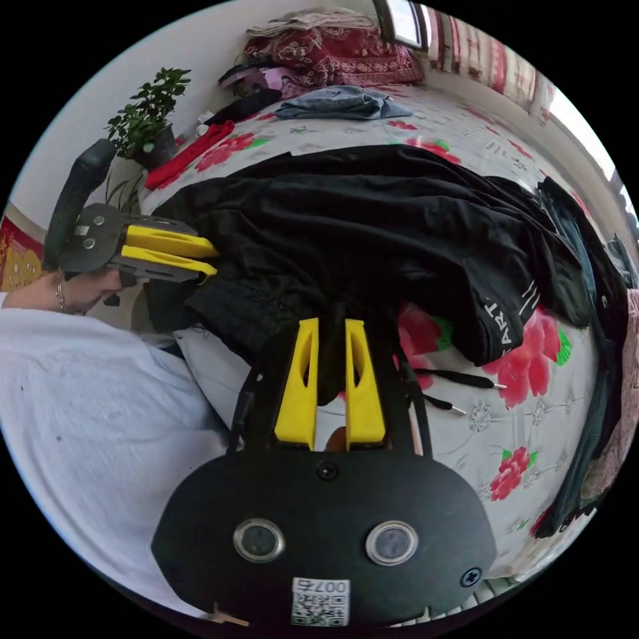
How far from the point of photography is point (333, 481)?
4.1cm

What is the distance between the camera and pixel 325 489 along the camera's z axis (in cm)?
3.9

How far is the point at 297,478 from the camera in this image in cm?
4.2

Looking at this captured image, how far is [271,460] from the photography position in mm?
46

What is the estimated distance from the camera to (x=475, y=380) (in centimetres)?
14.9

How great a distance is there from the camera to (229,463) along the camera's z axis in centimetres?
4.5

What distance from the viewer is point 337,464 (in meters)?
0.045

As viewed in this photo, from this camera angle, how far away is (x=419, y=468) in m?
0.042
